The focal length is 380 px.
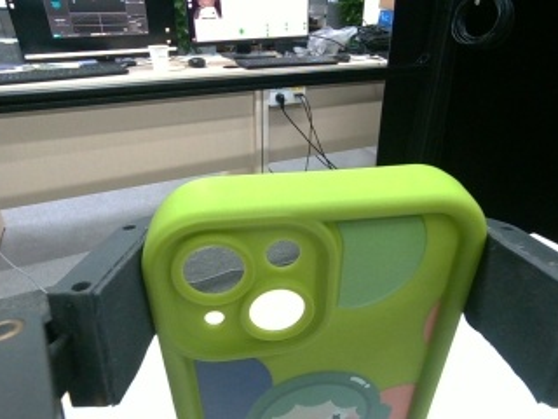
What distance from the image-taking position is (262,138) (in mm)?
1666

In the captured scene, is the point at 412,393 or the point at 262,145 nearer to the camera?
the point at 412,393

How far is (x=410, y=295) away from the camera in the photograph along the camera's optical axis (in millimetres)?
91

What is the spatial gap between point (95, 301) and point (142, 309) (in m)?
0.018

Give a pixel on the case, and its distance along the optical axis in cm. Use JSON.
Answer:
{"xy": [321, 288], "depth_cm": 8.5}

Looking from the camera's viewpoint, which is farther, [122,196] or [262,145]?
[122,196]

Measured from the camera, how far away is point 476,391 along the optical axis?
0.344 m

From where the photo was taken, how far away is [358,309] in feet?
0.297

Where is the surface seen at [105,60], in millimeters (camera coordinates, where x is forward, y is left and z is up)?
(1623, 748, 643)

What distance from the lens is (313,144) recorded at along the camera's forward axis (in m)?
1.771

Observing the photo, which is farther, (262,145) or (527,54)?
(262,145)

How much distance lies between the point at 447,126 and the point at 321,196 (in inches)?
57.25

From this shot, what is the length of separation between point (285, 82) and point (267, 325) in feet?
3.529

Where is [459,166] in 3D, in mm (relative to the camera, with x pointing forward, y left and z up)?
(1366, -654, 155)

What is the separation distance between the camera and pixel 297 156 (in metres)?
1.788

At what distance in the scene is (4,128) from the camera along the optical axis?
1262mm

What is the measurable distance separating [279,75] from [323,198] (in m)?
1.065

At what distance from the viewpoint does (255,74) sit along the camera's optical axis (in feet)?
3.422
